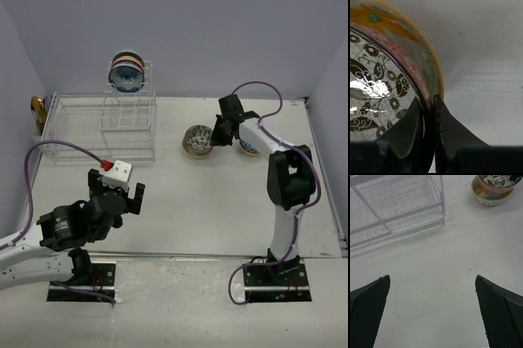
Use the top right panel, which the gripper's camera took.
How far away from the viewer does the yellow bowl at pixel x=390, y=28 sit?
14.8 centimeters

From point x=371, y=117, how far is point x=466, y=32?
9.6 centimeters

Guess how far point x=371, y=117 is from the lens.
18.3 centimeters

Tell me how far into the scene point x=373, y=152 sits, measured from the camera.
3.6 centimeters

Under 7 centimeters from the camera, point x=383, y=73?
no

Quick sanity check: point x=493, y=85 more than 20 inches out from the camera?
no

